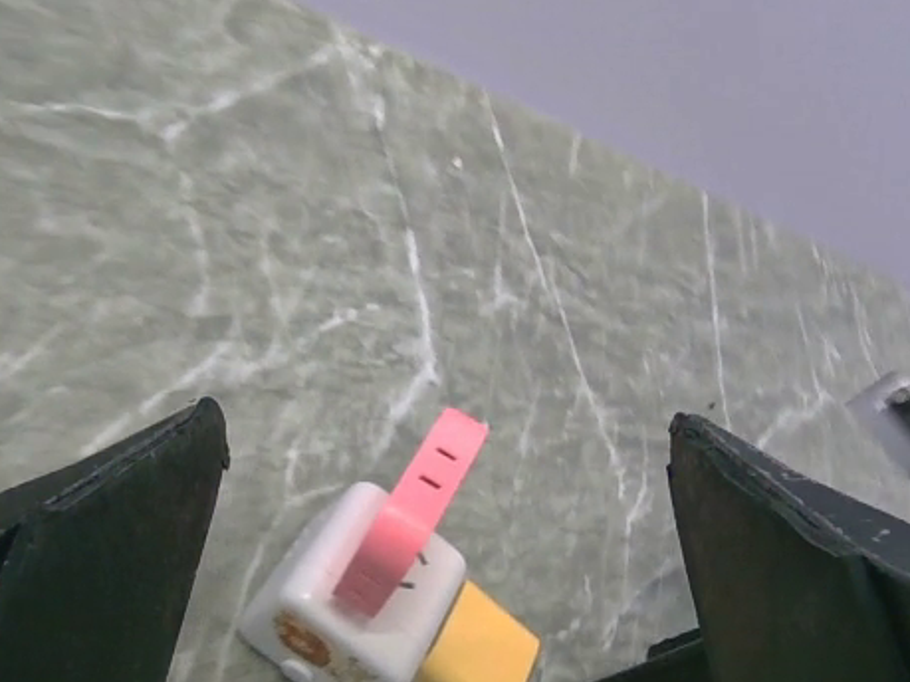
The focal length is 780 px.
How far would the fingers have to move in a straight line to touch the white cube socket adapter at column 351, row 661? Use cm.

15.5 cm

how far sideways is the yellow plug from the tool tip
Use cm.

0.6 cm right

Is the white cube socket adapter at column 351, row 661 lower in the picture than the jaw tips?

yes

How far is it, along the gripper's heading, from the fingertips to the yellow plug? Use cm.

0.5 cm

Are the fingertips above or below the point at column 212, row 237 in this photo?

below

